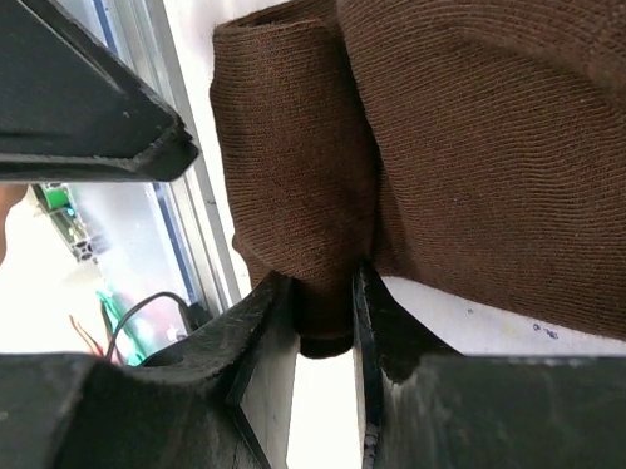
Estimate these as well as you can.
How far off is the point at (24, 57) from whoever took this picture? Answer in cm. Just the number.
9.3
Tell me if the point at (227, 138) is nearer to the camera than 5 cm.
No
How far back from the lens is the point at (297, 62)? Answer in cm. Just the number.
10.7
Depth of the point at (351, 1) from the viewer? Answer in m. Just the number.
0.096
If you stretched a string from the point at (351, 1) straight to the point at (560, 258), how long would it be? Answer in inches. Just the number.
2.5
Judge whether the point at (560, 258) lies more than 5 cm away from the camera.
Yes
